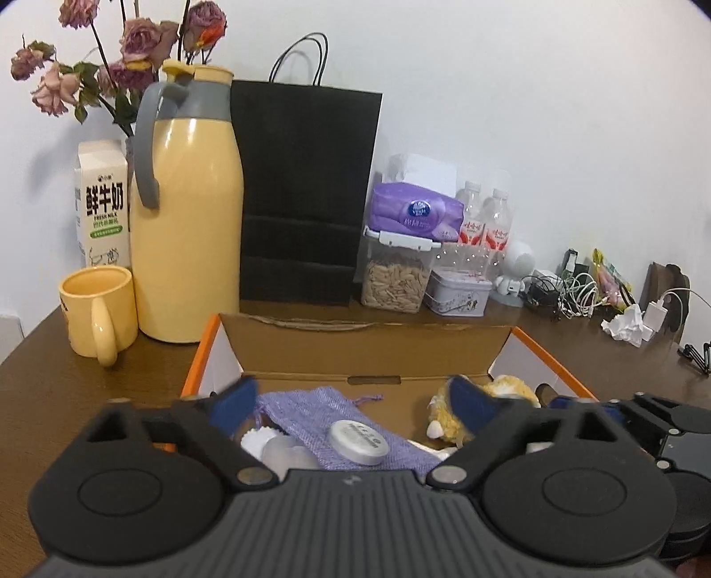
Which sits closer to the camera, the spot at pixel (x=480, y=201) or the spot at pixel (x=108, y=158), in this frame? the spot at pixel (x=108, y=158)
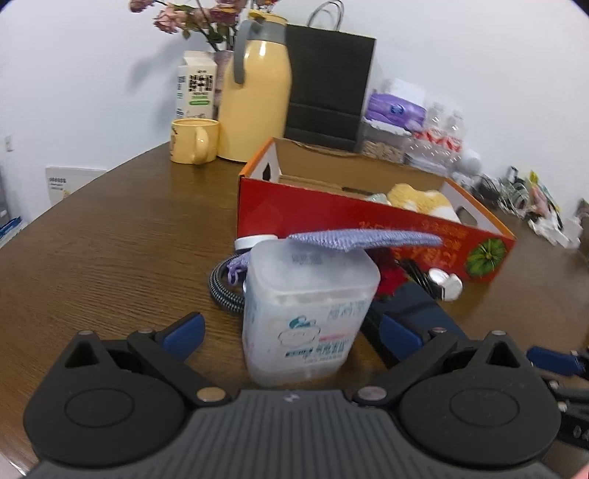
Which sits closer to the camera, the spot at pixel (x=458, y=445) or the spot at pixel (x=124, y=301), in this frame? the spot at pixel (x=458, y=445)
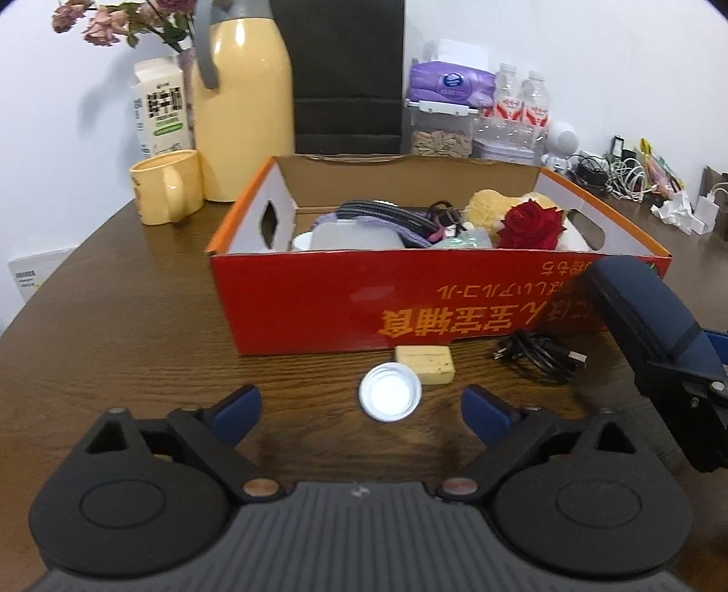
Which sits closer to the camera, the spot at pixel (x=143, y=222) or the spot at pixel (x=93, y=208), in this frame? the spot at pixel (x=143, y=222)
